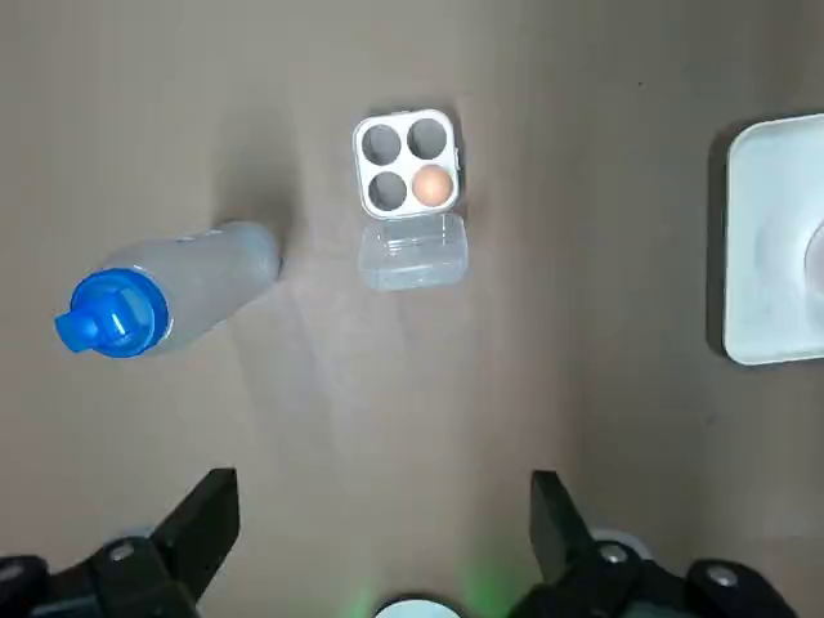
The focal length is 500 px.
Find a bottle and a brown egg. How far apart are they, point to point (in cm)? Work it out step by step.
Bottle: at (159, 292), depth ≈ 34.3 cm
Brown egg: at (433, 183), depth ≈ 49.2 cm
Offset across the image ≈ 22.6 cm
Depth offset = 49.2 - 34.3 = 14.9 cm
Straight-line distance = sqrt(offset across the image^2 + depth offset^2) = sqrt(22.6^2 + 14.9^2) = 27.1 cm
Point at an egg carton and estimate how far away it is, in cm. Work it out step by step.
Location: (395, 144)
Edge pixels: (400, 112), (414, 215)
Size in pixels = sqrt((414 - 400)^2 + (215 - 112)^2) = 104 px
Actual size ≈ 10.3 cm
Distance from the camera = focal length * actual size / size in pixels = 500 * 10.3 / 104 = 49.5 cm
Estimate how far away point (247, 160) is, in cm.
54.5
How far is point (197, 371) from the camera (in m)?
0.611
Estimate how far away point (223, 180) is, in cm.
55.1
